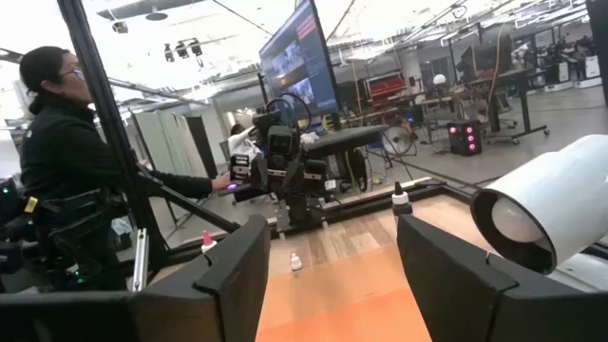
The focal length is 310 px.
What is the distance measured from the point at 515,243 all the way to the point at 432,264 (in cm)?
34.9

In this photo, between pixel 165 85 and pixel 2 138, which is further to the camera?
pixel 165 85

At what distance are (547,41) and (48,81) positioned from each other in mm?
5627

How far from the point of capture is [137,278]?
0.66 meters

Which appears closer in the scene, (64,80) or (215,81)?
(64,80)

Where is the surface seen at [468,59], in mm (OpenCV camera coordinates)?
(2418, -1680, 4518)

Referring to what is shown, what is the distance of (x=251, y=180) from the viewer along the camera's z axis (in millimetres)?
592

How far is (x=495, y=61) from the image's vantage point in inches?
175.66

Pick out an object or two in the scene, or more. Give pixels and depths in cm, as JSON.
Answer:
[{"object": "person", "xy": [66, 171], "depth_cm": 93.0}]

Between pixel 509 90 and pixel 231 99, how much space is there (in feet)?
13.56

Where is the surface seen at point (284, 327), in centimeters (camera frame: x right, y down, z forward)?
(-2.8, 21.3, 42.5)

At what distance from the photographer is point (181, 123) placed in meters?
4.29

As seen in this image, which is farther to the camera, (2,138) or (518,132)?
(518,132)

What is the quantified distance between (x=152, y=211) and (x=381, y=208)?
22.22 inches

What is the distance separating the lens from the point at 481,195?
1.195ft

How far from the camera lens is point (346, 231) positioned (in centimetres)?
70.0

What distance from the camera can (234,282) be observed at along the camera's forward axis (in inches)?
2.67

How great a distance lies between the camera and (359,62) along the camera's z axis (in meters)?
4.66
